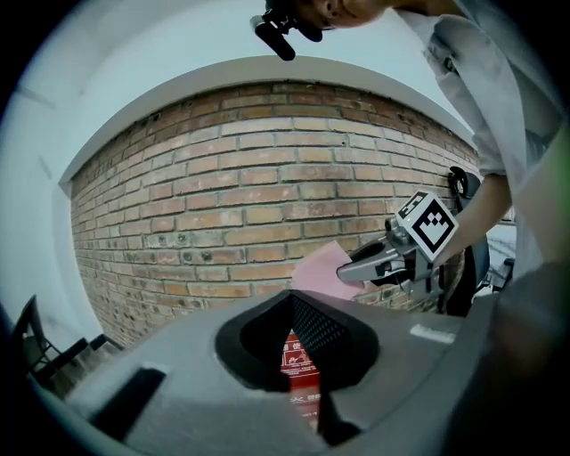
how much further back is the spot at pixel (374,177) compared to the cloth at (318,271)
182 millimeters
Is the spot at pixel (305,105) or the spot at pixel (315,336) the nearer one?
the spot at pixel (315,336)
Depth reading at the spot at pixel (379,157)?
405 millimeters
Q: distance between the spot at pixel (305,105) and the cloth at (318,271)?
528 millimeters
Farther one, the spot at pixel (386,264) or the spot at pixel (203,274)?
the spot at pixel (203,274)
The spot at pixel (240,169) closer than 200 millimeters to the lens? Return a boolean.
false
